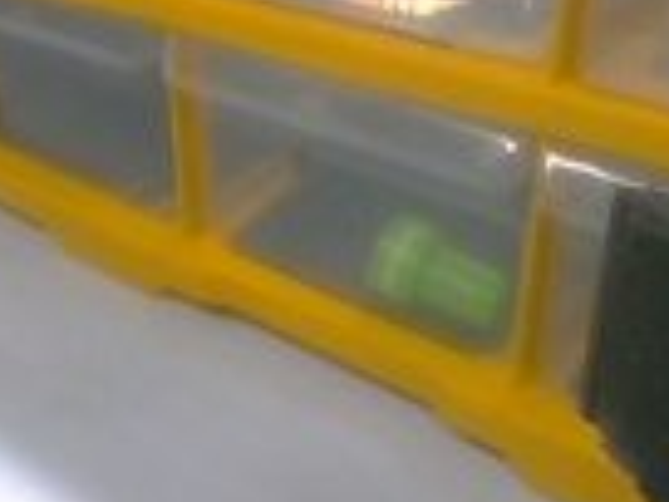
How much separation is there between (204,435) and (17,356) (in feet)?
0.24

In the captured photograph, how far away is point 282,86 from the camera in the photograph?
1.007ft

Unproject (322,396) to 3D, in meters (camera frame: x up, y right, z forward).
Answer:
(-0.045, -0.006, 0.350)

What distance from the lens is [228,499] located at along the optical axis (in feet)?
1.03

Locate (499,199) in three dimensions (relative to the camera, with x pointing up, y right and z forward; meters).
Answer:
(0.014, 0.040, 0.290)

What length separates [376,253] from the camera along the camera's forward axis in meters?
0.33

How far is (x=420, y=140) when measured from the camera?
0.29m

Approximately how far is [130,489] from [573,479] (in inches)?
4.77

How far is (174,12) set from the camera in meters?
0.32

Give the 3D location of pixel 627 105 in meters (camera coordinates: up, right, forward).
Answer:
(0.033, 0.063, 0.258)

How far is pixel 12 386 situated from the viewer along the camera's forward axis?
1.140 ft

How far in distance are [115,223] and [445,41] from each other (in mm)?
153

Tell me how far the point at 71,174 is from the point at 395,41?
6.62 inches

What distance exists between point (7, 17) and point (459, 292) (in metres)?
0.18

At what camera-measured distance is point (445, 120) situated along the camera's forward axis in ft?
0.93

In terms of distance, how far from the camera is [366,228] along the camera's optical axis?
1.076ft

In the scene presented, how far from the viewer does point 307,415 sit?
0.34 meters
